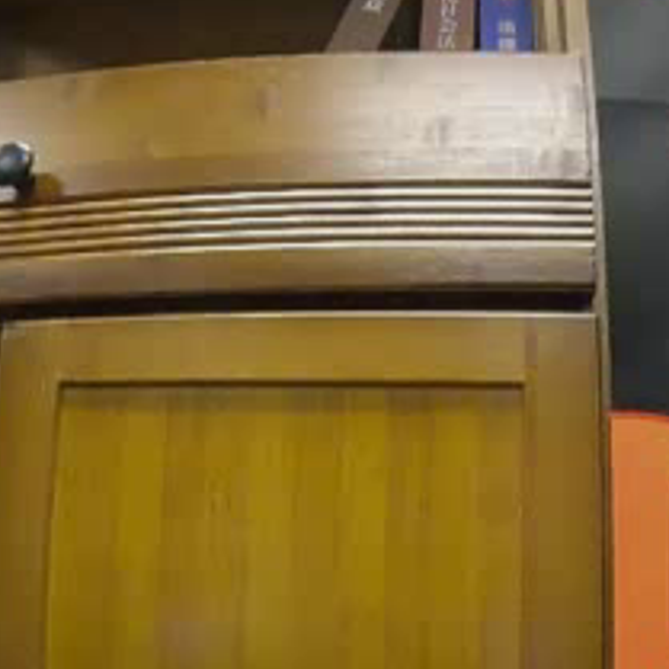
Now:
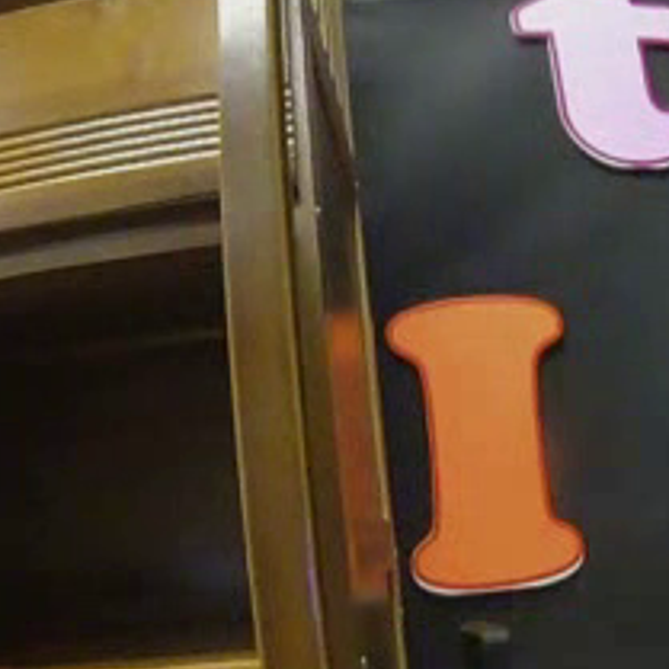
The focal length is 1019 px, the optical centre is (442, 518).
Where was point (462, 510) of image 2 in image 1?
hidden
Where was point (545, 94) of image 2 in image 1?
out of view
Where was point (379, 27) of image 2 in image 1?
hidden
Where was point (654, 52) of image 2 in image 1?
out of view
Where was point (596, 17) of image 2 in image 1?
out of view
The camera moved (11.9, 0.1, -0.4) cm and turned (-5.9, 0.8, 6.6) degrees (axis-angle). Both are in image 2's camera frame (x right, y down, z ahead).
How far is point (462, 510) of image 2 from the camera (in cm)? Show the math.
Match in image 1: hidden, so can't triangulate
Depth by eye ~ 98.2 cm
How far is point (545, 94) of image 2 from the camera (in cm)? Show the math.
Match in image 1: out of view, so can't triangulate
Depth by eye ~ 101.5 cm
